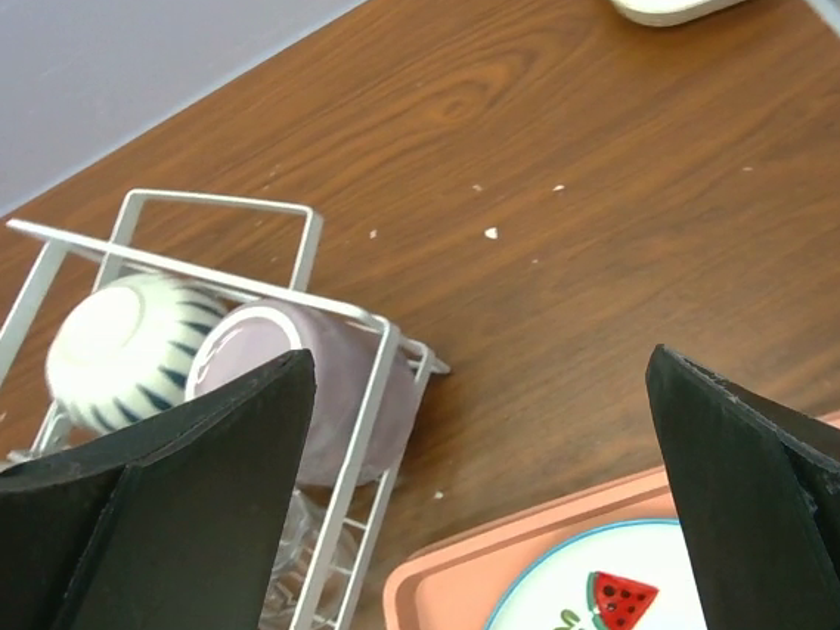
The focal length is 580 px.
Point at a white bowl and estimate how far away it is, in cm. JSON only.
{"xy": [123, 351], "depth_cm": 32.9}
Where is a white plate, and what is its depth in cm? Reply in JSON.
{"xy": [555, 601], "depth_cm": 30.0}
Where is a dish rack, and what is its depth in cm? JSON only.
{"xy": [115, 258], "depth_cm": 37.0}
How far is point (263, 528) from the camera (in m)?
0.116
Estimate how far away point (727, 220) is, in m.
0.368
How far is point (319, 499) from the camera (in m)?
0.383
